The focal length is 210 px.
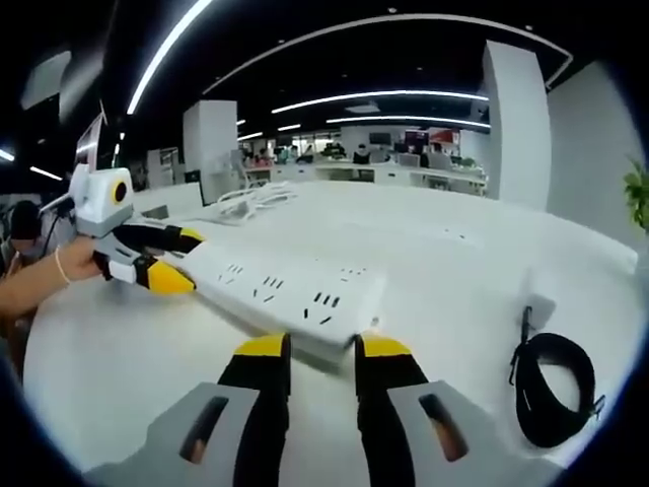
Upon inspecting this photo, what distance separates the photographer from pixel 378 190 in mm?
715

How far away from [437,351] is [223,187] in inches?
181.03

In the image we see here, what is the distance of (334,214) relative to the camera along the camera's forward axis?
427 millimetres

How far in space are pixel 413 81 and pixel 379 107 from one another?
126.0 cm

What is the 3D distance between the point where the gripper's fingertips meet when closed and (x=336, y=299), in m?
0.02

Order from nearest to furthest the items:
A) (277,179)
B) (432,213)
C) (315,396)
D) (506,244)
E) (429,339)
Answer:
(315,396) < (429,339) < (506,244) < (432,213) < (277,179)

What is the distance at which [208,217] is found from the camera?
17.84 inches

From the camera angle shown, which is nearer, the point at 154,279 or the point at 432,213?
the point at 154,279

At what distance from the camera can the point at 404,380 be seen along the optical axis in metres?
0.06

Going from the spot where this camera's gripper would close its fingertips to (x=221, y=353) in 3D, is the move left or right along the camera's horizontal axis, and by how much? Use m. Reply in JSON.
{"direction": "left", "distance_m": 0.081}

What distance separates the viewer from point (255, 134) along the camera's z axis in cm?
468.1

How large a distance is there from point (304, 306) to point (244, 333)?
0.167ft

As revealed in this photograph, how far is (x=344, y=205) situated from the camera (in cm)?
49.8

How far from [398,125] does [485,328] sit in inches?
212.38

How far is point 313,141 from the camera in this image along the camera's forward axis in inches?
185.23

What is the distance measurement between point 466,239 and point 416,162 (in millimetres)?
3629

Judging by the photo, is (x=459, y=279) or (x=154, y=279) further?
(x=459, y=279)

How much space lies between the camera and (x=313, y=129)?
15.253 feet

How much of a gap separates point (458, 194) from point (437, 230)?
517 millimetres

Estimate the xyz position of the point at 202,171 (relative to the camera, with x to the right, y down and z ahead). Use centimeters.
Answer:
(-249.0, -144.4, 372.3)

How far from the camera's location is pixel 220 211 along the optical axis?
0.44 meters

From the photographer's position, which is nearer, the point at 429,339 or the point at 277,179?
the point at 429,339

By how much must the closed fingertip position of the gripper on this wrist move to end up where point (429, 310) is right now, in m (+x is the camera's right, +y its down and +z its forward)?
(0.074, 0.000, 0.023)

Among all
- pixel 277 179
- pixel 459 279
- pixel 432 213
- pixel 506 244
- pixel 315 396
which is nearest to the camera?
pixel 315 396

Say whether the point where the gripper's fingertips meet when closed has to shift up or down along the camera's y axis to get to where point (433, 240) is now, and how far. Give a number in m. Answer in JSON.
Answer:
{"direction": "up", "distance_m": 0.057}

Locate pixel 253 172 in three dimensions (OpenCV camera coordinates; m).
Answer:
(-1.144, -1.126, 3.224)

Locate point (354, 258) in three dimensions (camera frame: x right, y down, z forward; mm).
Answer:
(36, 19, 246)
